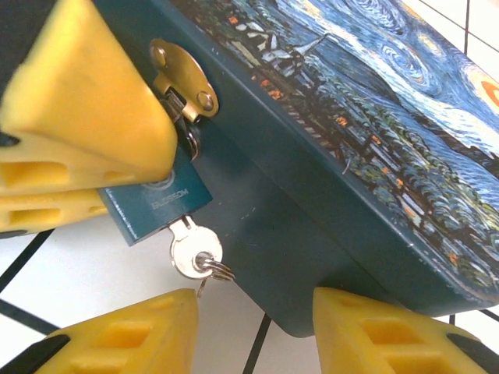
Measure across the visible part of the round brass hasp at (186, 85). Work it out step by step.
Real span ≈ 2.3 cm
Opposite edges: (150, 49), (215, 113)
Span in the image = √((215 − 150)² + (113 − 49)²) = 91 px
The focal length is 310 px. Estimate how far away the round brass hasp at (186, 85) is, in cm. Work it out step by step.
Distance = focal length × real span / span in the image = 310 × 2.3 / 91 = 7.8 cm
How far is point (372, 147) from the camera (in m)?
0.074
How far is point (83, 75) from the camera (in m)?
0.053
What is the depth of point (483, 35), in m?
0.337
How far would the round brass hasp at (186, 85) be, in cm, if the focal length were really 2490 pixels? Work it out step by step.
Distance = focal length × real span / span in the image = 2490 × 2.3 / 91 = 62.9 cm
